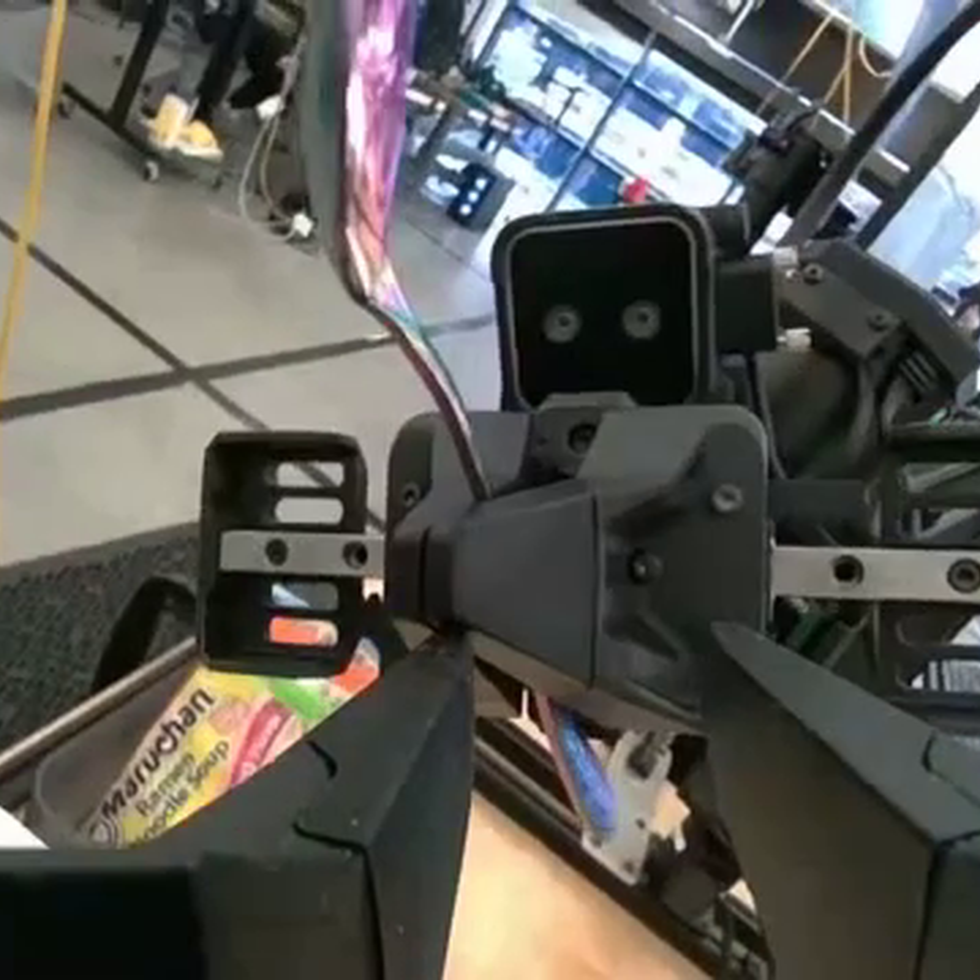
Which direction, left or right, aligns the end effector with the Maruchan noodle packet? Answer: left
Checking: how far is the Maruchan noodle packet from my camera right now (centimetres)? No need to be exact. Leave out the unit. Answer: 43
